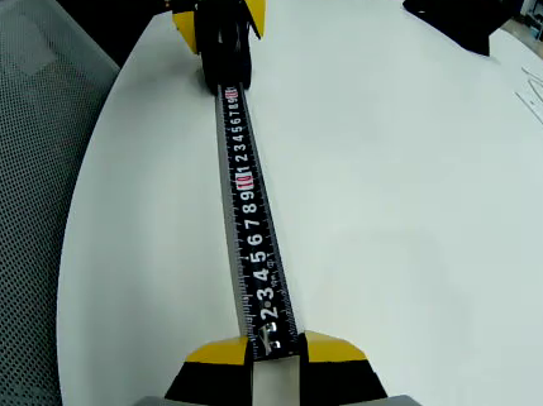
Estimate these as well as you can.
the tape measure broader than 5 centimetres
Return a boolean.
False
i need the depth for the tape measure
(in cm) Roughly is fine. Spell it out.
Thirteen centimetres.
